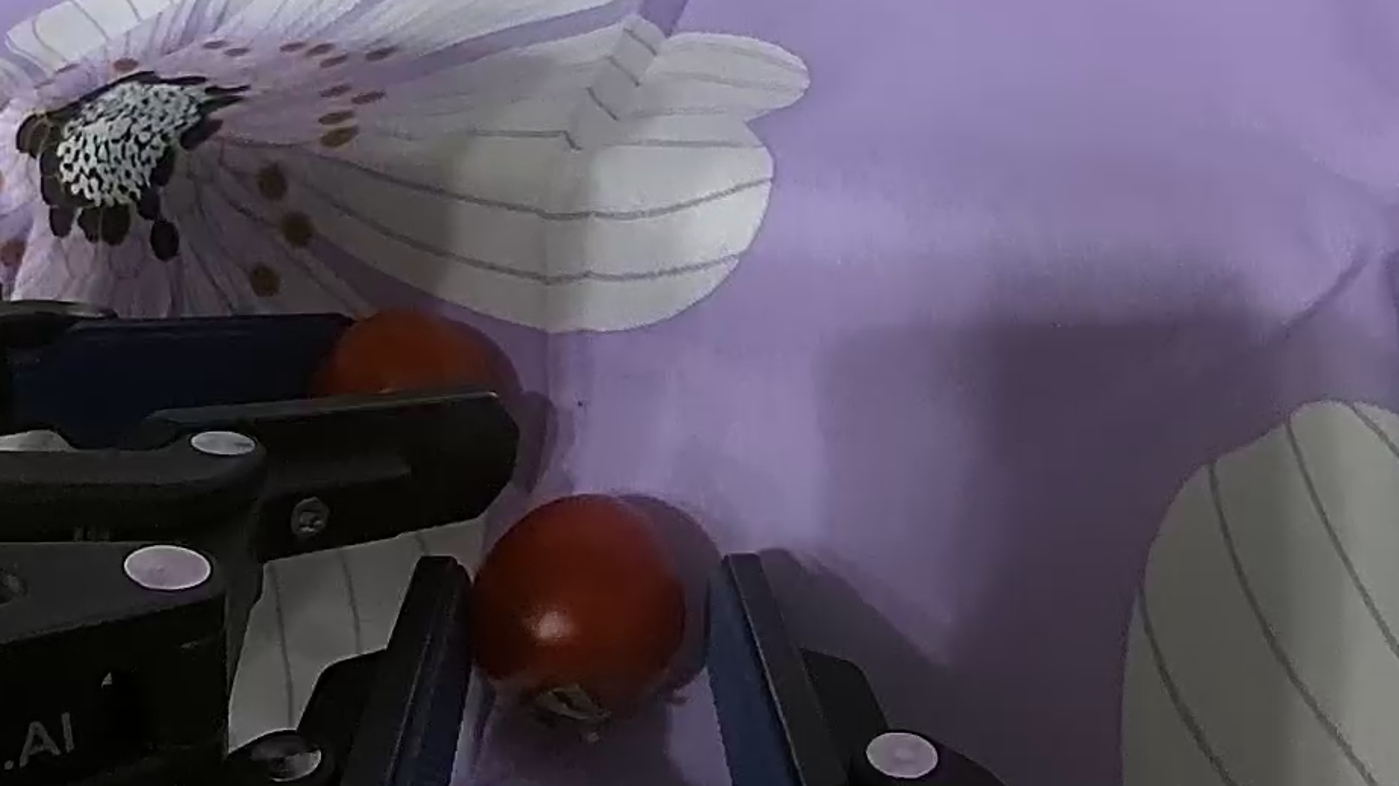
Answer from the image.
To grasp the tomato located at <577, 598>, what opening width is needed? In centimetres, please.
roughly 2.6 centimetres

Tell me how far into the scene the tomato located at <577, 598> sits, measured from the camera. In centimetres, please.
roughly 10.6 centimetres

